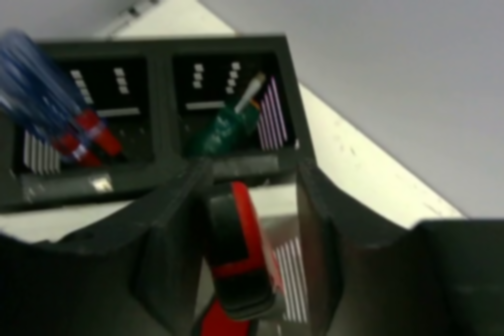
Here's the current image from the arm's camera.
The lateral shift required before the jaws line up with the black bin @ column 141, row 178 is seven centimetres to the left.
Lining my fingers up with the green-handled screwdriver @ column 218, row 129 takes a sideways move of three centimetres to the left.
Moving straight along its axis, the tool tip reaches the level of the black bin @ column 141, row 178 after three centimetres.
